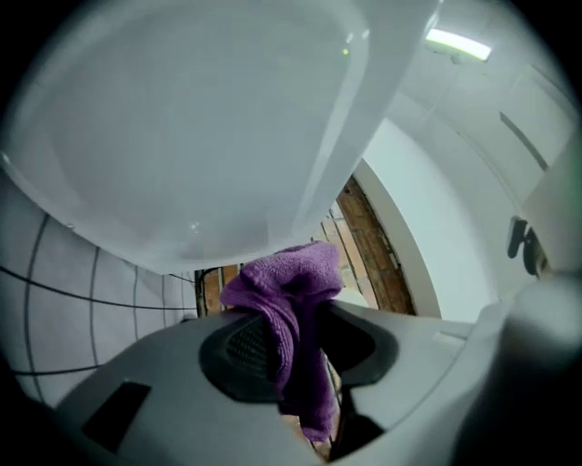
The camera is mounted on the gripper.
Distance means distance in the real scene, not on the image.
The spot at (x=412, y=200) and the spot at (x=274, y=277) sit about 26.9 inches from each other.
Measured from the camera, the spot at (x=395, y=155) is 26.9 inches away.
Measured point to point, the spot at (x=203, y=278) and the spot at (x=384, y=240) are 26.4 inches apart.
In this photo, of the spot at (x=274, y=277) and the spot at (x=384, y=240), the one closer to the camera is the spot at (x=274, y=277).
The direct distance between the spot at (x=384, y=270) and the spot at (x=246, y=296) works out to 21.5 inches.
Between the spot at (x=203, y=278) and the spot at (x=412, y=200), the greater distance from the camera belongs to the spot at (x=412, y=200).
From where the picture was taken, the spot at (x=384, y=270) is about 18.1 inches away.
